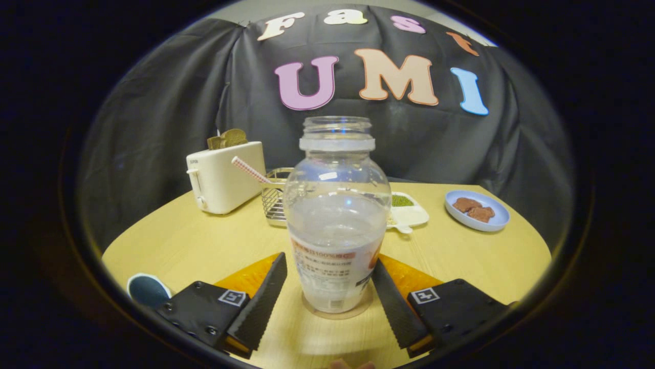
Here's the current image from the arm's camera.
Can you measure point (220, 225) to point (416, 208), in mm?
383 mm
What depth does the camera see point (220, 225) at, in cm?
27.3 cm
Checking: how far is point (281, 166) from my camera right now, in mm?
748 mm
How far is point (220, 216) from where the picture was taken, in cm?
30.4 cm
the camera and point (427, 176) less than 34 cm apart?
no
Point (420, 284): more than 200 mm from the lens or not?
no
